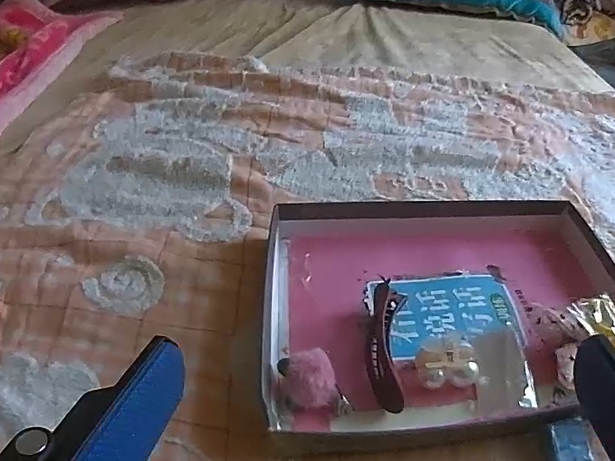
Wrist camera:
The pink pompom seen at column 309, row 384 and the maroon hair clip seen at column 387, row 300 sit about 9.3 cm from each other.
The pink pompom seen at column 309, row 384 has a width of 3.6 cm.
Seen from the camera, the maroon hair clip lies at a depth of 35.8 cm.
